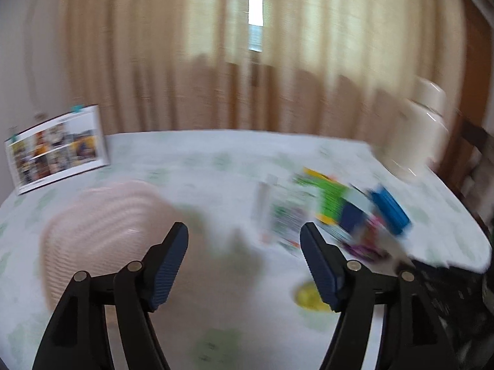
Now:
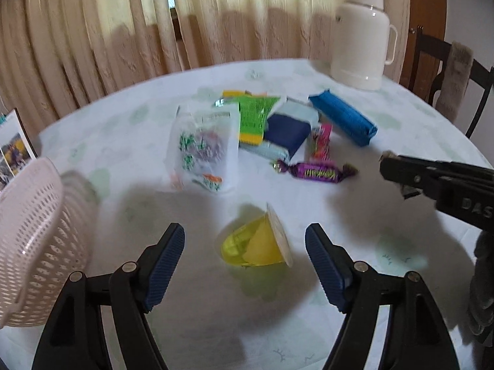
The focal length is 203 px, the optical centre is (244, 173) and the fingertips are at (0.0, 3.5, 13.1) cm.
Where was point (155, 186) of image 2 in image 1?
[245, 238]
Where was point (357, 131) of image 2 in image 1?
[397, 224]
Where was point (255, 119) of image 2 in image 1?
[332, 205]
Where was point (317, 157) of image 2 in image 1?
[367, 241]
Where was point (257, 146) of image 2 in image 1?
[330, 226]
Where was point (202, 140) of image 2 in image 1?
[291, 212]
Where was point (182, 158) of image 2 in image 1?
[274, 223]
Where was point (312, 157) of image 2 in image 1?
[363, 241]
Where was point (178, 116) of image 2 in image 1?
[272, 185]
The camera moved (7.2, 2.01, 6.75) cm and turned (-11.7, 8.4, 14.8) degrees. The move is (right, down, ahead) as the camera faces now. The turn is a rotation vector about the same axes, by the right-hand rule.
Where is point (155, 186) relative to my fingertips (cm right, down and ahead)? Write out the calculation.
In image 1: (245, 238)
Lens distortion: too large to triangulate
Depth ≈ 19.9 cm
Right of the camera ≈ -9.3 cm
Down from the camera ≈ 1.4 cm
From the fingertips = (right, down, depth) - fingertips = (-9.3, 1.4, 19.9) - (0.0, 3.5, 13.1) = (-9.3, -2.1, 6.8) cm
Is that point where the fingertips would close? no
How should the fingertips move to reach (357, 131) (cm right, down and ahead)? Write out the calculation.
In image 1: (397, 224)
Lens distortion: too large to triangulate
Depth ≈ 21.1 cm
Right of the camera ≈ 13.4 cm
Down from the camera ≈ -5.0 cm
From the fingertips = (right, down, depth) - fingertips = (13.4, -5.0, 21.1) - (0.0, 3.5, 13.1) = (13.4, -8.5, 8.0) cm
Is that point where the fingertips would close? no
